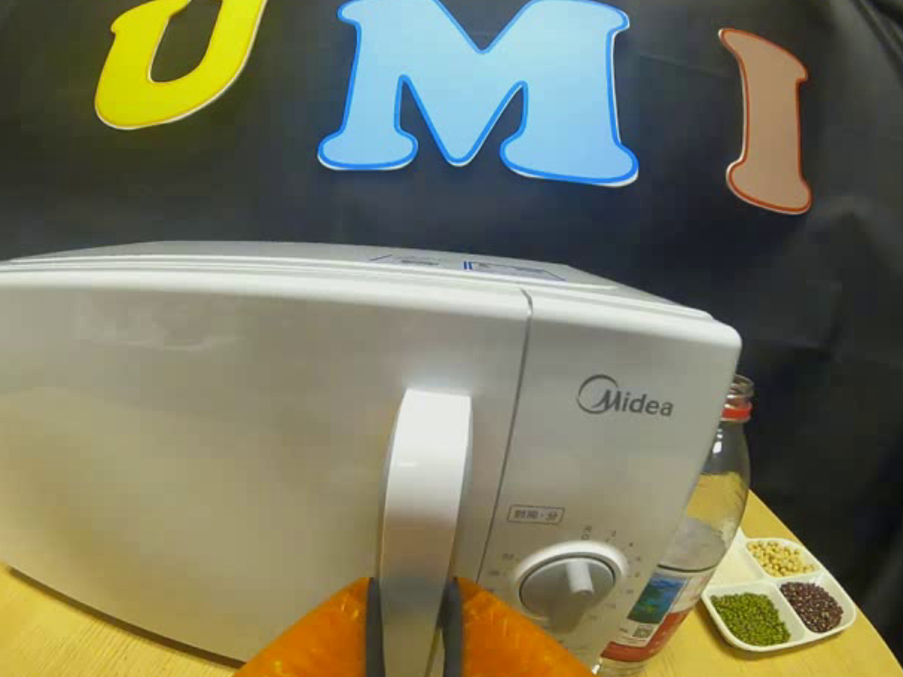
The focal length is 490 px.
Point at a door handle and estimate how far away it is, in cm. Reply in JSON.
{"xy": [424, 496], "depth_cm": 11.6}
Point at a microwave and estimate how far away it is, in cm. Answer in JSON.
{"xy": [223, 450], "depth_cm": 14.2}
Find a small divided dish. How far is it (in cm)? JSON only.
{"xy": [778, 595], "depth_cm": 26.2}
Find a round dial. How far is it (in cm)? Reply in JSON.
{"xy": [571, 585], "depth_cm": 14.4}
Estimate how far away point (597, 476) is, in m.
0.136
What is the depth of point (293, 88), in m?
0.452
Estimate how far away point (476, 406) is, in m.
0.130
